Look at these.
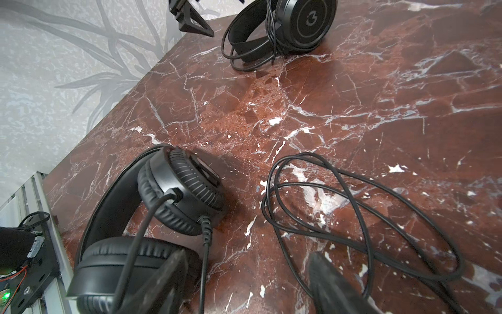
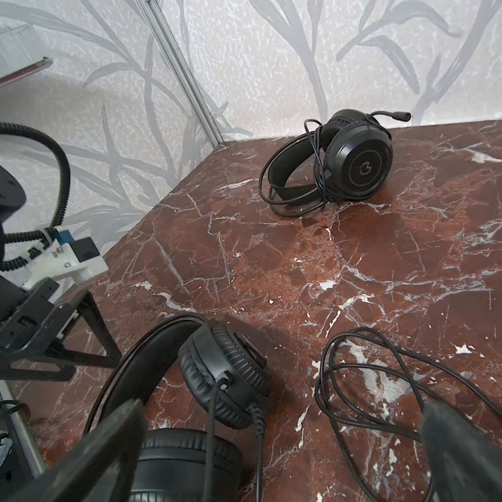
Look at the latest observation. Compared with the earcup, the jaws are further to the right in the image.
